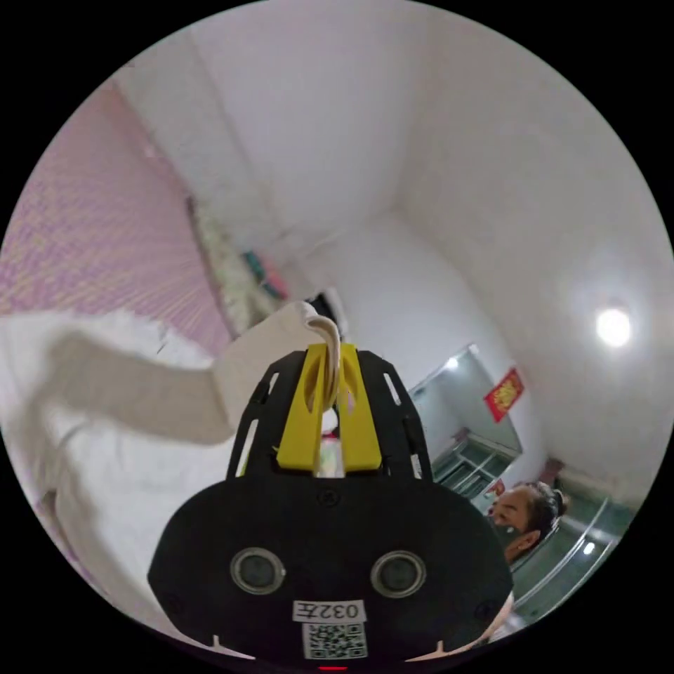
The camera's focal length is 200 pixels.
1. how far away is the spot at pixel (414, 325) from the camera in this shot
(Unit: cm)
205.3 centimetres
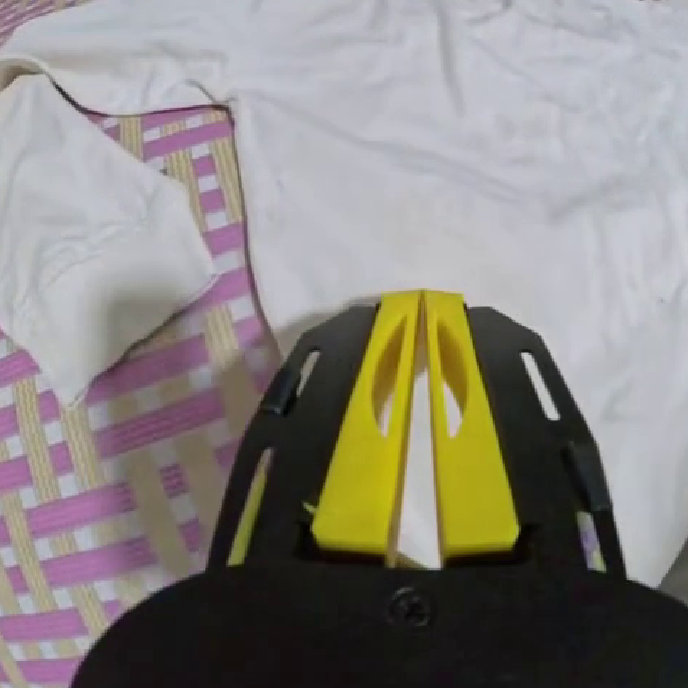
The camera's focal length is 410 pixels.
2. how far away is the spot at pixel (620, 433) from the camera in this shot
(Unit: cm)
19.0 centimetres
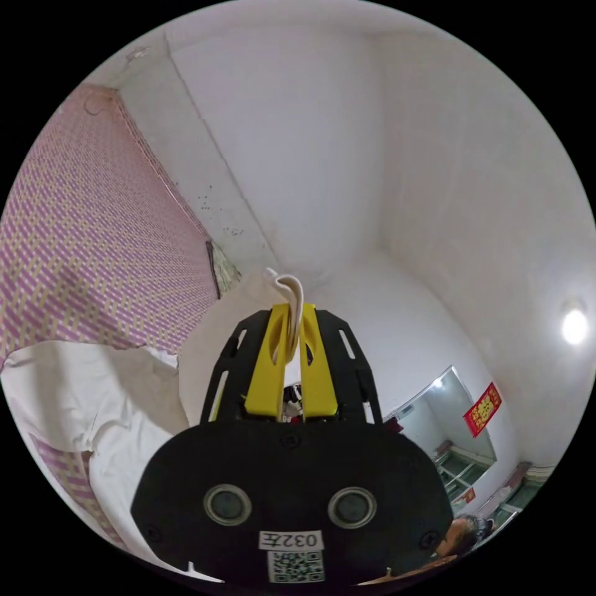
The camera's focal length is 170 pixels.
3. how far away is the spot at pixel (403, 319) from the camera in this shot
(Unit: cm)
204.5 centimetres
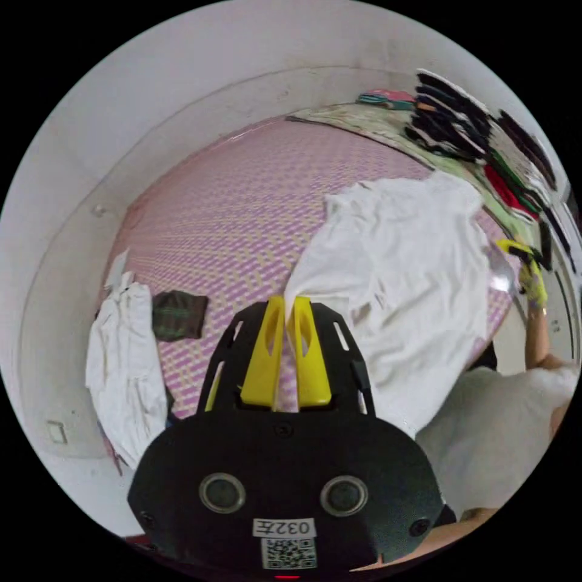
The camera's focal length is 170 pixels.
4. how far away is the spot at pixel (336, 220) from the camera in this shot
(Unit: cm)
42.7 centimetres
